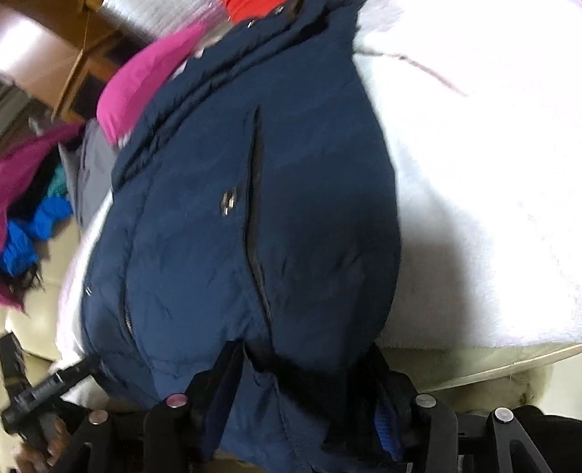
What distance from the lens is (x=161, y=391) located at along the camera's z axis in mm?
167

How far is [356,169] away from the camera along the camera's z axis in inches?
4.59

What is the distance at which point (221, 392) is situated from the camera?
8.1cm

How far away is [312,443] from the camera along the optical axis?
8.8cm

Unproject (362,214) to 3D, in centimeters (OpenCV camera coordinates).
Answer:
(2.9, -0.9, 10.9)

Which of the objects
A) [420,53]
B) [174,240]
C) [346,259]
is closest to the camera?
[346,259]

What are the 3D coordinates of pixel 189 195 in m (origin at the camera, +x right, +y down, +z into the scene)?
(-0.070, -0.030, 0.182)

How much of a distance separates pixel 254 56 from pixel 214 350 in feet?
0.885

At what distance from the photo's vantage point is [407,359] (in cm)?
11.6

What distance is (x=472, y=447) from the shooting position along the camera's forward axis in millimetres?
50

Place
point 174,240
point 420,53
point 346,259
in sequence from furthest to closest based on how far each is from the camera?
point 174,240, point 420,53, point 346,259

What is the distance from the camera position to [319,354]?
10.0 centimetres

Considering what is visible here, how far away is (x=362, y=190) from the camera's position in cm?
11.2

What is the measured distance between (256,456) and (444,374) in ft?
0.370

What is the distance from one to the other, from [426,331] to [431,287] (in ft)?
0.065

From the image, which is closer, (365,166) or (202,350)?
(365,166)

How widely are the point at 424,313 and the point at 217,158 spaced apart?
15.7 centimetres

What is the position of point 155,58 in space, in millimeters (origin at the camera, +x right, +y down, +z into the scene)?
(-373, -509, 585)

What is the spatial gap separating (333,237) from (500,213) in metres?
0.072

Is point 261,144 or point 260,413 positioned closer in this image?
point 260,413

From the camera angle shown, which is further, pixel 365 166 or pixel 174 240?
pixel 174 240

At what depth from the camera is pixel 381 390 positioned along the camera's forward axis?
0.259 ft
